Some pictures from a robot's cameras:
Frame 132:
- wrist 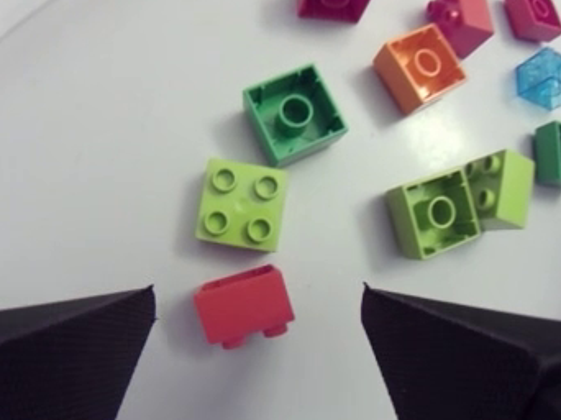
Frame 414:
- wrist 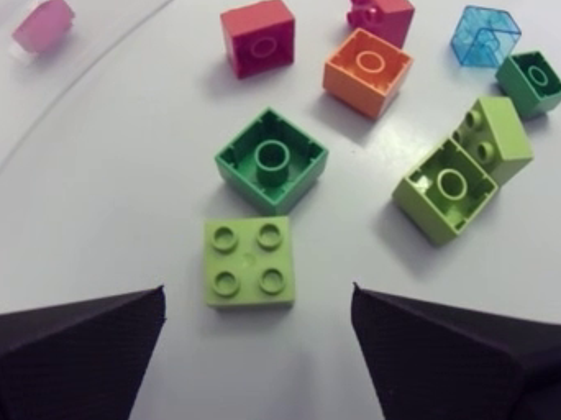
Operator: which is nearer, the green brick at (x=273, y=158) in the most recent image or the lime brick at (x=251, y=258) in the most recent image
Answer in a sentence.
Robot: The lime brick is in front.
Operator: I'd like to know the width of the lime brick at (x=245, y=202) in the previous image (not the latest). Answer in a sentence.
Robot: I'd say 3.1 centimeters.
